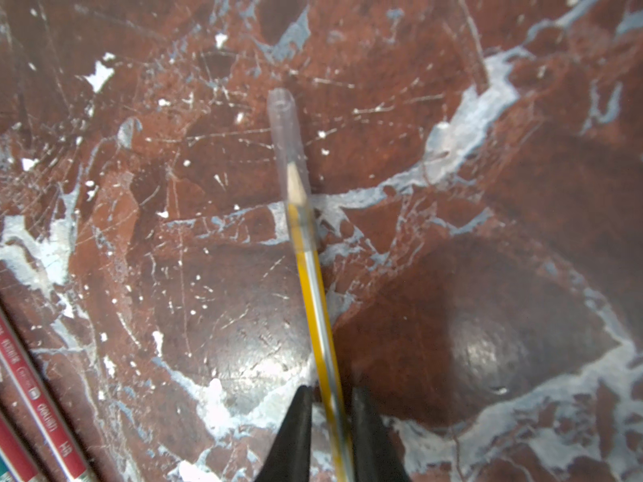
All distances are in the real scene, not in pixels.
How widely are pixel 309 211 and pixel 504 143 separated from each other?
61 mm

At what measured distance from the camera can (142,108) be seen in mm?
104

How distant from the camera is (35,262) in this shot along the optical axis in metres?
0.12

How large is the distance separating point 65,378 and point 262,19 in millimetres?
165

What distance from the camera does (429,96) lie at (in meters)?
0.08

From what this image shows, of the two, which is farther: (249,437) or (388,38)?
(249,437)

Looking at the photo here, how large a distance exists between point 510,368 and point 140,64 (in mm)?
161

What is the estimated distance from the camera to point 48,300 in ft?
0.41

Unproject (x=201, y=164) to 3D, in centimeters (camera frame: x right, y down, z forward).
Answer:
(-4.3, -2.6, 10.1)

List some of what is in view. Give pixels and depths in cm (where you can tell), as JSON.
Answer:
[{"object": "clear cap", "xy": [287, 134]}, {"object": "marble tabletop", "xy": [537, 208], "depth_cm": 7.8}, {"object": "yellow pencil", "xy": [311, 284], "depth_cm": 9.0}]

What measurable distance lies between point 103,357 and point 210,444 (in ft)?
0.19

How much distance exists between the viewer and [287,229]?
0.10 metres

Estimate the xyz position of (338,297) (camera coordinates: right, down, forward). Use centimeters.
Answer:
(0.6, 1.8, 9.4)

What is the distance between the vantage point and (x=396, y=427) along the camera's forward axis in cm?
9.5

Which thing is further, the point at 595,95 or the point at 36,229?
the point at 36,229

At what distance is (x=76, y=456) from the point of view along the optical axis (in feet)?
0.41

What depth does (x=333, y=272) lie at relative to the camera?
0.09 m
